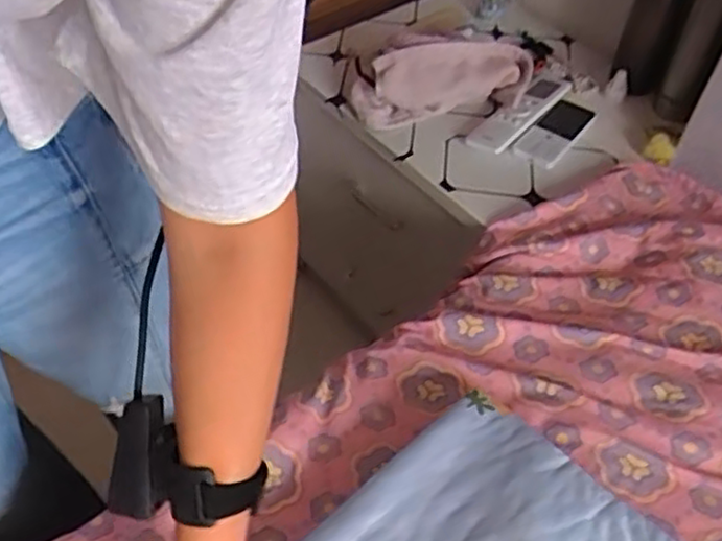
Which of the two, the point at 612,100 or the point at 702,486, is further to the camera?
the point at 612,100

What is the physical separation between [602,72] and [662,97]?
11.3 cm

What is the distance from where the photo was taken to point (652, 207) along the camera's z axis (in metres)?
0.892

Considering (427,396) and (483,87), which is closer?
(427,396)

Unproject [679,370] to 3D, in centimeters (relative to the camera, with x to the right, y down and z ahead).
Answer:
(29.4, 9.2, 71.8)

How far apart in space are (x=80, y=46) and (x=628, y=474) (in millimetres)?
545

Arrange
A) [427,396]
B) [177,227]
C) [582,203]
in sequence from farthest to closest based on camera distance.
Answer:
[582,203], [427,396], [177,227]

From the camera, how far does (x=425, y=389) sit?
0.722 m

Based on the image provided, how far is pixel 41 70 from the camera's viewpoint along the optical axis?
0.463 meters

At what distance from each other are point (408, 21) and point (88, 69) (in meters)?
0.893

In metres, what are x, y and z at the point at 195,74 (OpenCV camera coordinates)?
(-0.062, -0.073, 0.279)

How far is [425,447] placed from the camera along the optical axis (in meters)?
0.653

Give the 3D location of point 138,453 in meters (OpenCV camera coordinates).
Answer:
(-0.131, 0.108, 0.437)

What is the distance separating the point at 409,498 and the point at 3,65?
1.444ft

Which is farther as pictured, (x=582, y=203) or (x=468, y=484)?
(x=582, y=203)

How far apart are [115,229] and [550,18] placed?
83.1cm

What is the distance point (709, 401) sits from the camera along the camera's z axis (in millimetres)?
692

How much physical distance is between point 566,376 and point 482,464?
14.7 centimetres

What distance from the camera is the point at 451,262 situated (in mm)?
1030

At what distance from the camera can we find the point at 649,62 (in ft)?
3.383

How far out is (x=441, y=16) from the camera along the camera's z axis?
1186 mm

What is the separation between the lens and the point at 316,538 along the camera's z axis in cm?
59.5

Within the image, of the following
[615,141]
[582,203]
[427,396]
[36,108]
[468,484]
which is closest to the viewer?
[36,108]
